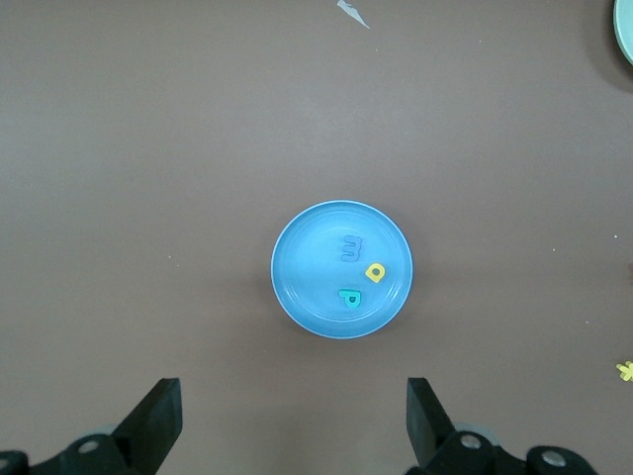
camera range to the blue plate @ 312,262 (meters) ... 0.56
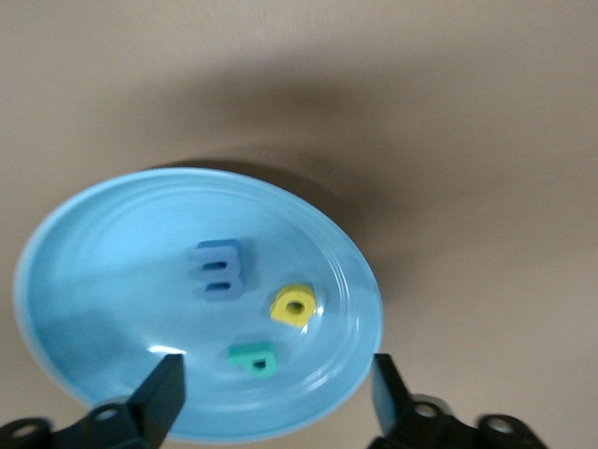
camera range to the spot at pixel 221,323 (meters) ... 0.22
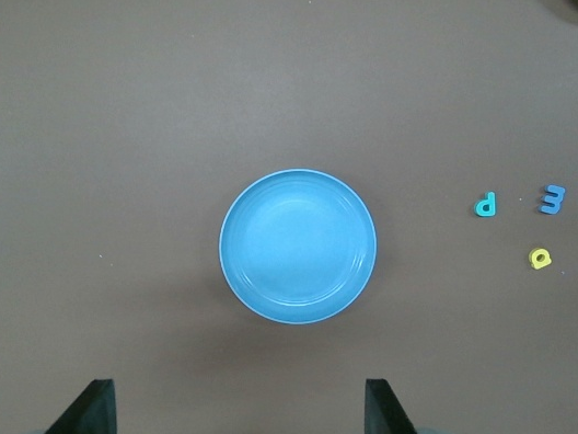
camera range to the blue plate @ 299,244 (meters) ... 0.55
